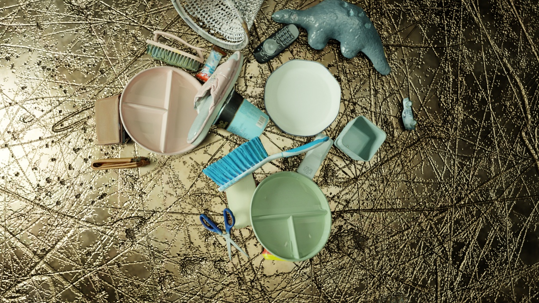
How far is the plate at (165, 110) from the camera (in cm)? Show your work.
Edge pixels: (160, 66), (160, 154)
True span across the line of sight ~ 22.4 cm
Span in the image = 154 - 66 = 88 px
Focal length ~ 390 px
Depth = focal length * true span / span in the image = 390 * 22.4 / 88 = 99.3 cm
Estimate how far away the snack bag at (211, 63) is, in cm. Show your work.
Edge pixels: (220, 48), (201, 81)
True span across the line of sight ~ 10.2 cm
Span in the image = sqrt((220 - 201)**2 + (81 - 48)**2) = 38 px
Depth = focal length * true span / span in the image = 390 * 10.2 / 38 = 104.7 cm
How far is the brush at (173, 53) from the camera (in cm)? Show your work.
Edge pixels: (146, 40), (203, 61)
True span across the line of sight ~ 15.8 cm
Span in the image = sqrt((203 - 146)**2 + (61 - 40)**2) = 61 px
Depth = focal length * true span / span in the image = 390 * 15.8 / 61 = 101.0 cm
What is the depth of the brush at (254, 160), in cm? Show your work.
Edge pixels: (217, 189), (329, 137)
True span across the line of sight ~ 30.6 cm
Span in the image = sqrt((329 - 217)**2 + (189 - 137)**2) = 123 px
Depth = focal length * true span / span in the image = 390 * 30.6 / 123 = 97.0 cm
